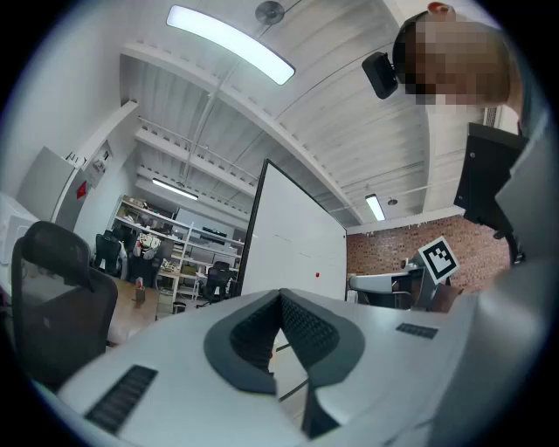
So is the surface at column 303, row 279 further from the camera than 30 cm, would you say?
yes

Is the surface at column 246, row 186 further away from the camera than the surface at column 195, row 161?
yes

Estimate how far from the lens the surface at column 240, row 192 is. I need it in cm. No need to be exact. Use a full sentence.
The range from the camera to the surface at column 240, row 192 is 402 cm.

